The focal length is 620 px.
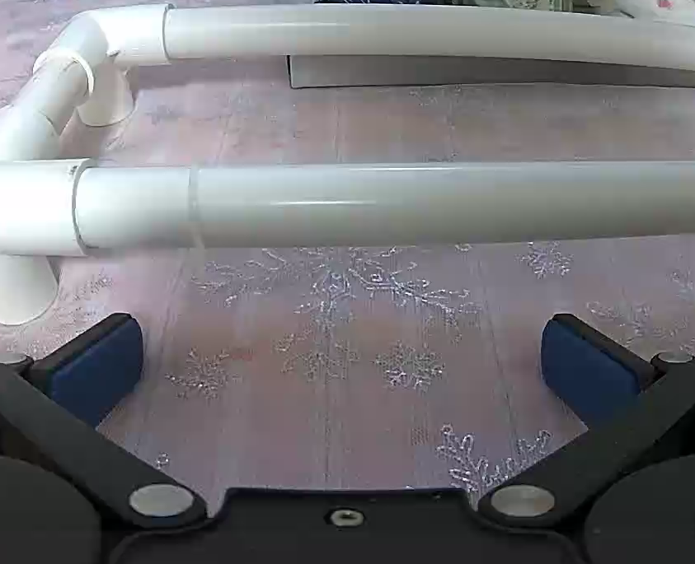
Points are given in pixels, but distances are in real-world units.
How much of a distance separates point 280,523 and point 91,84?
0.615 ft

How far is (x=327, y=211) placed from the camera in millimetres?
139

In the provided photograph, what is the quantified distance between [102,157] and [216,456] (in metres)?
0.14

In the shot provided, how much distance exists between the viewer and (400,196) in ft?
0.45

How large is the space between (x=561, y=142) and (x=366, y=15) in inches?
3.59

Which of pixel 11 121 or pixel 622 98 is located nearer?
pixel 11 121

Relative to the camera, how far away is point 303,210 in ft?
0.46

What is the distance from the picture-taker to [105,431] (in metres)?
0.14

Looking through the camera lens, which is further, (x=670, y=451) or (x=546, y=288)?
(x=546, y=288)

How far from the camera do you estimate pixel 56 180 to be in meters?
0.14

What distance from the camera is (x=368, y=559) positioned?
5.8 cm

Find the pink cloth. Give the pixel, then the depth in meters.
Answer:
(332,313), 0.167 meters

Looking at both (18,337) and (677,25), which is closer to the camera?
(18,337)

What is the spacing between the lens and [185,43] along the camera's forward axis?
0.710ft

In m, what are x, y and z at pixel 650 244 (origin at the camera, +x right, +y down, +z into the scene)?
(0.100, -0.009, 0.185)

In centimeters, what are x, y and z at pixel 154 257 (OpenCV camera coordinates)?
(-5.8, -0.6, 18.0)

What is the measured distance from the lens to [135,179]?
0.453 feet

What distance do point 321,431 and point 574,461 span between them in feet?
0.26
